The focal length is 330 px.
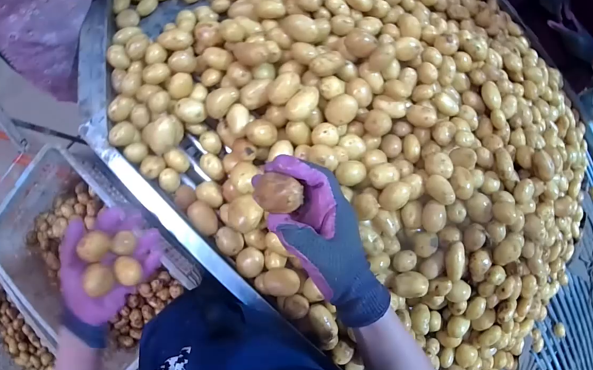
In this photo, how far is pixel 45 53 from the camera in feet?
1.389

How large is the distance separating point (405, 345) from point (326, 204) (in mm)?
169

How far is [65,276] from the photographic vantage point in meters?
0.294

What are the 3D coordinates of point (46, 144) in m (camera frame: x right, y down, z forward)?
(-0.589, -0.114, 0.612)

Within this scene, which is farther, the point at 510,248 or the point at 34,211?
the point at 34,211

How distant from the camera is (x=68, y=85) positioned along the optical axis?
1.882 ft

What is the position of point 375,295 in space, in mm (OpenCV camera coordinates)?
(77, 102, 292)

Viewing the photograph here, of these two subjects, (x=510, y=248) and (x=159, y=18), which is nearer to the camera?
(x=510, y=248)

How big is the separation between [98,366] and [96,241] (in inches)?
6.46

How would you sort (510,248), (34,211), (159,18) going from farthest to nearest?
(34,211)
(159,18)
(510,248)

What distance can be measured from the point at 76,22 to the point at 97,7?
0.051 metres

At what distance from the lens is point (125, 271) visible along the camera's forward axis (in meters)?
0.339

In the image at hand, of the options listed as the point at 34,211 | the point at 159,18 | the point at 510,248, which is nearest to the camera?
the point at 510,248

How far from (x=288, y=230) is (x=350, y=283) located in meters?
0.076

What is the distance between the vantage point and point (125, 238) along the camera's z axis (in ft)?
1.135

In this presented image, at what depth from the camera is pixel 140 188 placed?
0.430 m

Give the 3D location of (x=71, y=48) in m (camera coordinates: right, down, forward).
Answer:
(-0.394, -0.267, 0.457)

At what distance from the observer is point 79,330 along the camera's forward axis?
0.978 feet

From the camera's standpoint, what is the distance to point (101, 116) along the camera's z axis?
42.8cm

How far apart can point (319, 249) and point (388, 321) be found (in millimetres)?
108

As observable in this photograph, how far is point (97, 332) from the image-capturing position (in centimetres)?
31.8

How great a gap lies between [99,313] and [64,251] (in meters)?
0.089
